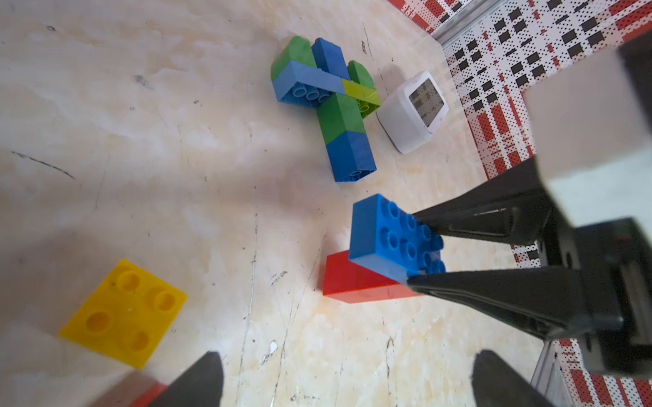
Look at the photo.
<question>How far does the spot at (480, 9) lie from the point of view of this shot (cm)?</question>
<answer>66.0</answer>
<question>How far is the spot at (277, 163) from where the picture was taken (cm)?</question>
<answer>24.7</answer>
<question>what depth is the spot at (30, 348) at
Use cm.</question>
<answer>13.0</answer>
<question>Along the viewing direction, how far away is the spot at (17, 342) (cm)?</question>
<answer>12.8</answer>
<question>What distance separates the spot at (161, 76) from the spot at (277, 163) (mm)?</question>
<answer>97</answer>
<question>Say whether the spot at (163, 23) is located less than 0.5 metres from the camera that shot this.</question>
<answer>Yes.</answer>
